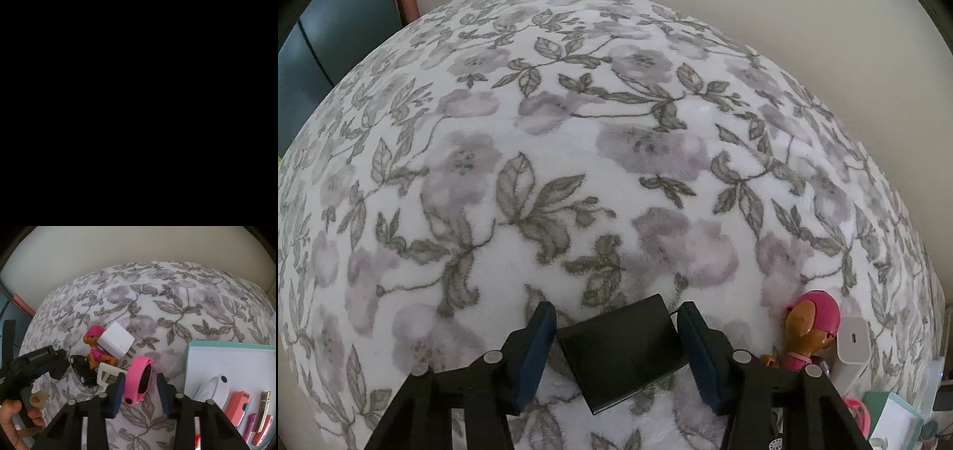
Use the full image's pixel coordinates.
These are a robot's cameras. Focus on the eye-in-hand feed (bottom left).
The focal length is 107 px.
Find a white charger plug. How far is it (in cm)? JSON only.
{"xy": [117, 341], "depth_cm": 14.0}
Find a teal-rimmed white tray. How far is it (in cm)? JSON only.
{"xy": [224, 357], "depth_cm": 12.7}
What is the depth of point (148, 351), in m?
0.164
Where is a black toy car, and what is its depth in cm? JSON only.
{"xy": [83, 370], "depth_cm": 14.8}
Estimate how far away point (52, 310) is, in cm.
32.9
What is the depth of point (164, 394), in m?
0.083
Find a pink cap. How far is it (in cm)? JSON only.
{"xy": [95, 331], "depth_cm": 16.0}
